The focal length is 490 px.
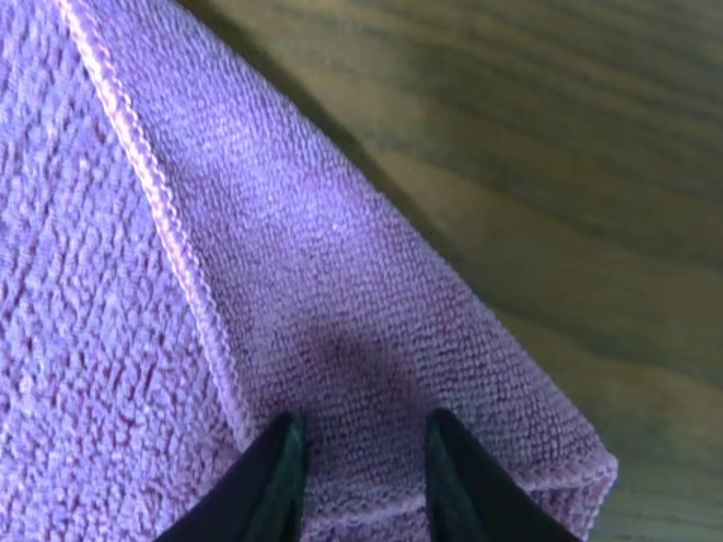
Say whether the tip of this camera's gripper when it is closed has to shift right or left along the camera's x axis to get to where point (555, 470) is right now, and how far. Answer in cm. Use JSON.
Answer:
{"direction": "right", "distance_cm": 4.0}

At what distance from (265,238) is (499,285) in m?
0.053

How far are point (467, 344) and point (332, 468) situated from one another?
0.036 metres

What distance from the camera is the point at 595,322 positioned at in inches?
4.49

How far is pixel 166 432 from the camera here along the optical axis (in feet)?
0.317

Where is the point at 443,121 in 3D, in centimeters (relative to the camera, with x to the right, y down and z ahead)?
(1.9, -3.4, 11.1)

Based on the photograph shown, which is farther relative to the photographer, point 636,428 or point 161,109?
point 636,428

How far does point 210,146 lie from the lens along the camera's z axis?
0.093 metres

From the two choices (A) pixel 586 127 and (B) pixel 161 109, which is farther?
(A) pixel 586 127

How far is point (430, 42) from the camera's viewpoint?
0.367 feet

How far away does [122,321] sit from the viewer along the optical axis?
0.316 feet

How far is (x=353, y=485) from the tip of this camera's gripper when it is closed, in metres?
0.008

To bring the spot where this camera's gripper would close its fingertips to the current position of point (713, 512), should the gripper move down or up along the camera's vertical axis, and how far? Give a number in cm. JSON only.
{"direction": "down", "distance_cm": 2.3}

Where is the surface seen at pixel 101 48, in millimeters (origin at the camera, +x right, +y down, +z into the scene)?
(-51, -44, 95)

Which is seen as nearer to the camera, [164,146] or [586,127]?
[164,146]

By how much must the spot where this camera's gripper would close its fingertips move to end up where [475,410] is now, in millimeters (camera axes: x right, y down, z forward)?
(23, -7, 3)

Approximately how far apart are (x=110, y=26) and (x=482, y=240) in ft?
0.291

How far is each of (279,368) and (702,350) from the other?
0.102 meters

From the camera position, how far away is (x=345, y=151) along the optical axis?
0.107m

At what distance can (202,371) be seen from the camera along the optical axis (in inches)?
3.82

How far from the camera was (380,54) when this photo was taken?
11.0cm

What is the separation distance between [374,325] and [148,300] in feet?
0.149

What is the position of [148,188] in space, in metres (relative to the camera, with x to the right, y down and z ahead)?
(-0.042, -0.016, 0.095)

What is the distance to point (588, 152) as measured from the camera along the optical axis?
0.116m

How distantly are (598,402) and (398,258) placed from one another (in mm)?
60
